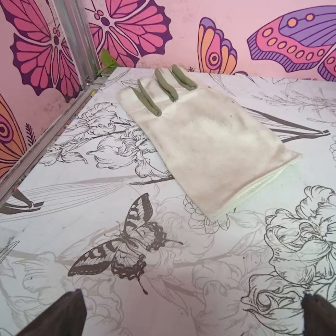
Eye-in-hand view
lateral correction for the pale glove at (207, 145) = right
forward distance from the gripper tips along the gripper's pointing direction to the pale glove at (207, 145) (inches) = 8
